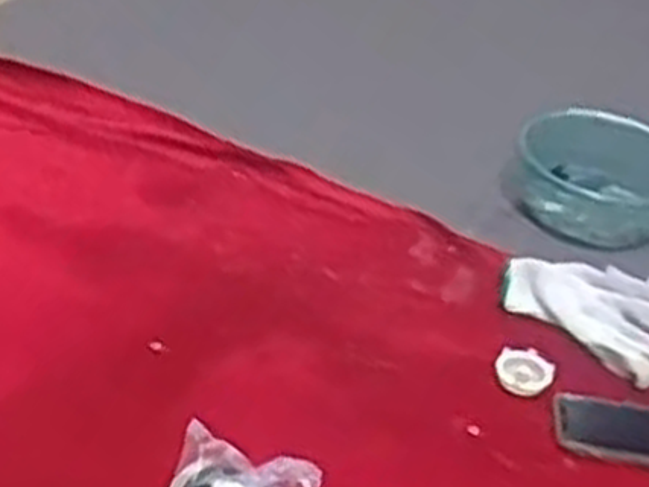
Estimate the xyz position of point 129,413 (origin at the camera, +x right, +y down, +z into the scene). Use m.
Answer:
(-0.200, 0.175, 1.212)

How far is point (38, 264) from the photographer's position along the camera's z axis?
132.2 cm

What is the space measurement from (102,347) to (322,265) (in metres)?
0.29

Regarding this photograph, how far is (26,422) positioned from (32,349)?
9.1 centimetres

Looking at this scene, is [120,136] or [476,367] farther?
[120,136]

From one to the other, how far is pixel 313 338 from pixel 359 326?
5.4 centimetres

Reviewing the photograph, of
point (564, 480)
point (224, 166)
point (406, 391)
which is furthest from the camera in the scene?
point (224, 166)

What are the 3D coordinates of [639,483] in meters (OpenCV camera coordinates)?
(0.292, 0.223, 1.151)

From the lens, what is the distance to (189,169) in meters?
1.52

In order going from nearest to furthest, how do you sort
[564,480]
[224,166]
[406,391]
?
[564,480] < [406,391] < [224,166]

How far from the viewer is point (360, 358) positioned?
50.38 inches

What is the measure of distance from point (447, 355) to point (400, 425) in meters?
0.11

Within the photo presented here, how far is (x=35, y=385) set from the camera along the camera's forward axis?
1194mm

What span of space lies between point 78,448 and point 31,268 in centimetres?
24.7

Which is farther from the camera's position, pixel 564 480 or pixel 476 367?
pixel 476 367

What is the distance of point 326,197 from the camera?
149.8 centimetres

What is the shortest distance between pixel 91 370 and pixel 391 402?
12.28 inches

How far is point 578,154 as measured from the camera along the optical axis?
1662 mm

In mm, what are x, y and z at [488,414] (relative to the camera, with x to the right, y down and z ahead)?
(163, 171, 1220)

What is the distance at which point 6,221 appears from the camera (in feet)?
4.62

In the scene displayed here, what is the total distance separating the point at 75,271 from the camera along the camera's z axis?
4.274ft

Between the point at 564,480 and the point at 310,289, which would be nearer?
the point at 564,480

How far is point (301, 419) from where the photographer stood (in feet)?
4.00
